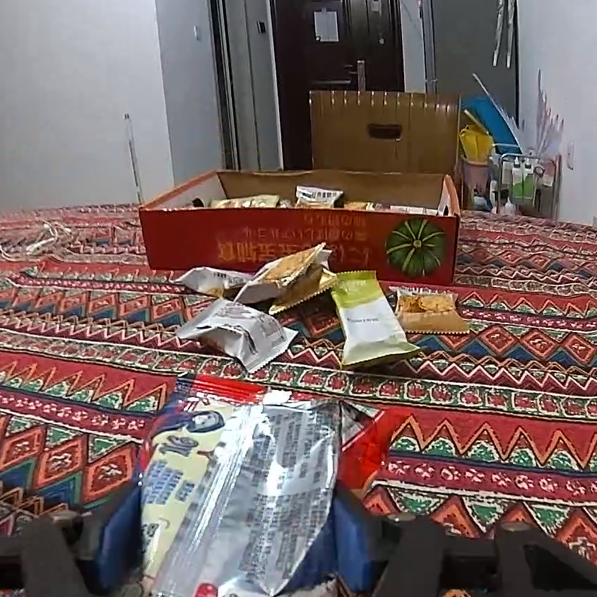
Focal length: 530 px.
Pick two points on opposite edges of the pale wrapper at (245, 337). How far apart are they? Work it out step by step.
Real span ≈ 7.1 cm
Edges: (200, 315), (280, 354)
Apparent span = sqrt((280 - 200)^2 + (354 - 315)^2) = 89 px
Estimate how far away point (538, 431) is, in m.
0.277
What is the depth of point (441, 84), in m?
2.557
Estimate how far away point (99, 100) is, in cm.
278.3
